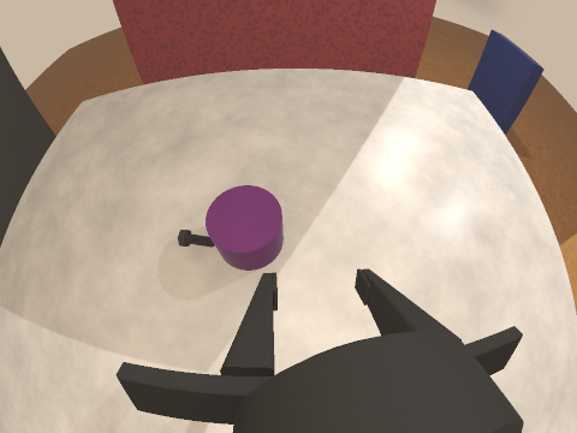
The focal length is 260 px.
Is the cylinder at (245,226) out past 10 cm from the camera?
Yes
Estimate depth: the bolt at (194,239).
About 18.5 cm
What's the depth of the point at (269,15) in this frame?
About 43.6 cm
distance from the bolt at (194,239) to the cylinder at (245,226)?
About 5.1 cm
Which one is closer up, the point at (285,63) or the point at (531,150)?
The point at (285,63)
